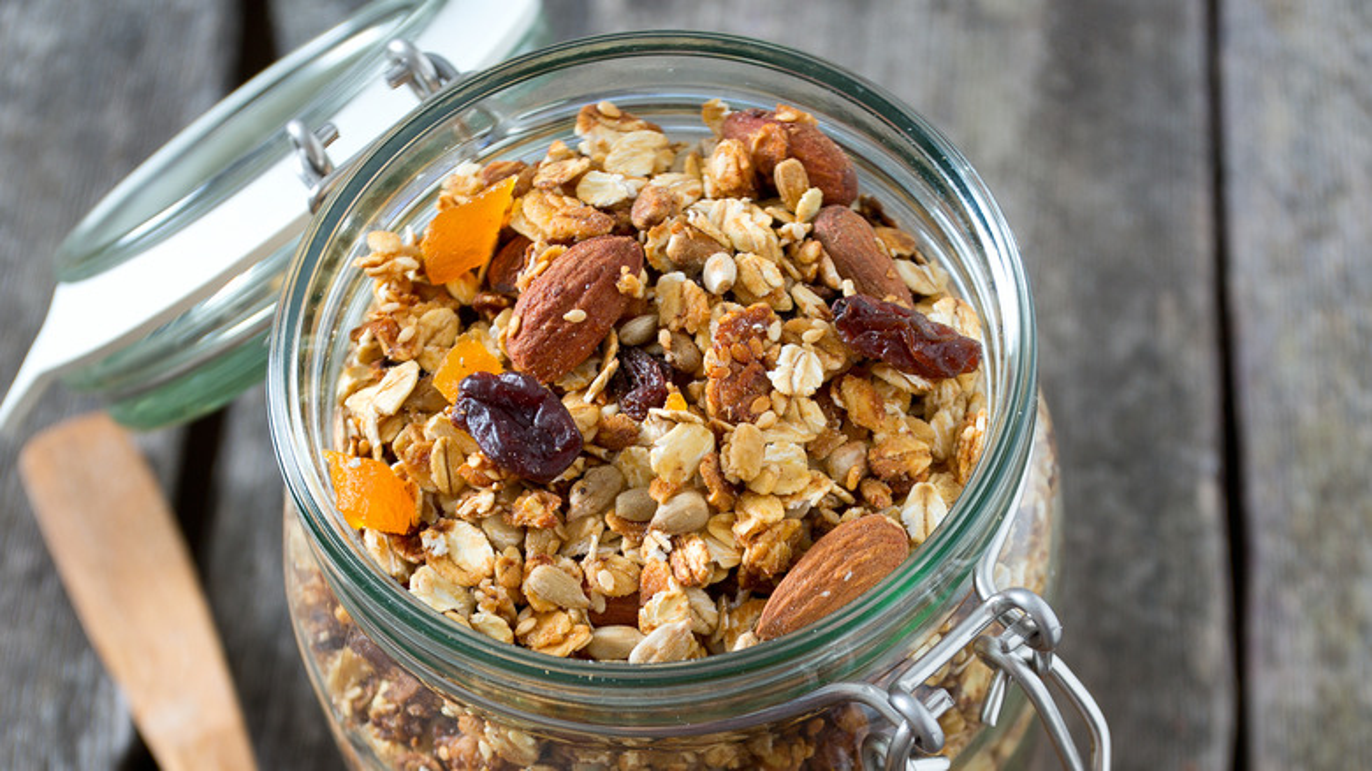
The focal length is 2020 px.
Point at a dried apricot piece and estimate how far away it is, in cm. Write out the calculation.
Location: (467, 233)
Edge pixels: (428, 273), (514, 178)
Size in the image = sqrt((514 - 428)^2 + (273 - 178)^2) = 128 px
Physical size ≈ 1.7 cm
Depth = focal length * physical size / size in the image = 2020 * 1.7 / 128 = 26.8 cm
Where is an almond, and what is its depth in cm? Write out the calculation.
Location: (834, 574)
Edge pixels: (755, 632), (899, 525)
Size in the image = sqrt((899 - 755)^2 + (632 - 525)^2) = 179 px
Physical size ≈ 2.2 cm
Depth = focal length * physical size / size in the image = 2020 * 2.2 / 179 = 24.8 cm
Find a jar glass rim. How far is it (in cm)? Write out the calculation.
Location: (732, 666)
Edge pixels: (273, 428), (1033, 349)
Size in the image = sqrt((1033 - 273)^2 + (428 - 349)^2) = 764 px
Physical size ≈ 9.5 cm
Depth = focal length * physical size / size in the image = 2020 * 9.5 / 764 = 25.1 cm
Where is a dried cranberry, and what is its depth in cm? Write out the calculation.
Location: (904, 338)
Edge pixels: (834, 312), (978, 365)
Size in the image = sqrt((978 - 834)^2 + (365 - 312)^2) = 153 px
Physical size ≈ 1.9 cm
Depth = focal length * physical size / size in the image = 2020 * 1.9 / 153 = 25.1 cm
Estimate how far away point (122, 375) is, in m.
0.318
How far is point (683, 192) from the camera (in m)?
0.275
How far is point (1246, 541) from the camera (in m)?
0.395
